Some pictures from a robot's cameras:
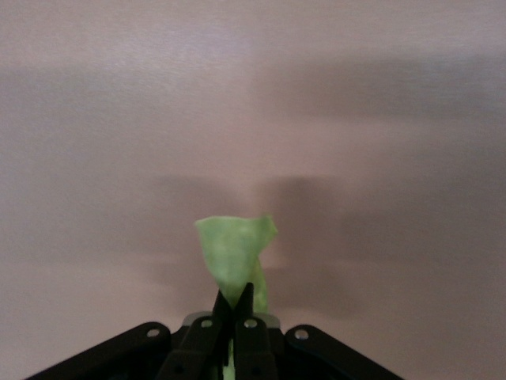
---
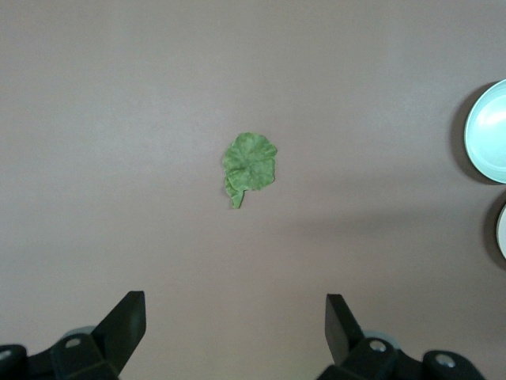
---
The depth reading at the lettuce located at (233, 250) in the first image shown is 14.4 cm.
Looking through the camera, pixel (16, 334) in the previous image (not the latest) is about 27.5 cm away.
